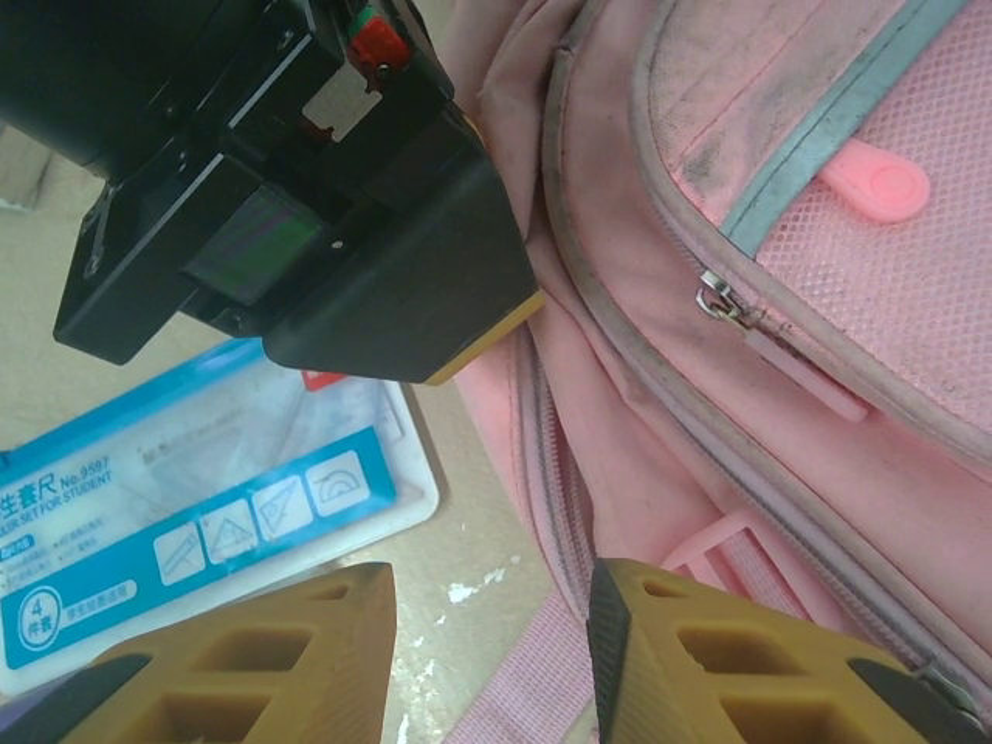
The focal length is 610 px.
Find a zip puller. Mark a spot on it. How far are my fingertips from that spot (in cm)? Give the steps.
Where the fingertips would meet: at (496, 588), depth ≈ 9.4 cm
Zip puller: at (715, 298), depth ≈ 13.2 cm
Ahead = object depth - fingertip depth = 13.2 - 9.4 = 3.8 cm
Right of the fingertips ≈ 4.8 cm
Down from the fingertips ≈ -4.9 cm
Total distance = √(ahead² + right² + down²) = √(3.8² + 4.8² + (-4.9)²) = 7.8 cm
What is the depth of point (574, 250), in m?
0.156
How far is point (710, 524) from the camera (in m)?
0.146
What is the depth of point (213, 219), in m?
0.082
